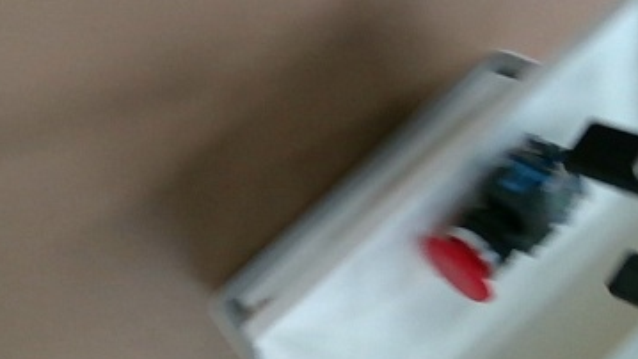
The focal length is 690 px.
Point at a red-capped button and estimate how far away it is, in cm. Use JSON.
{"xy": [457, 262], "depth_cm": 30.9}
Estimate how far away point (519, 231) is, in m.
0.311
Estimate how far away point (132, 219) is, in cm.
42.4
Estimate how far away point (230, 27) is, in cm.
39.6
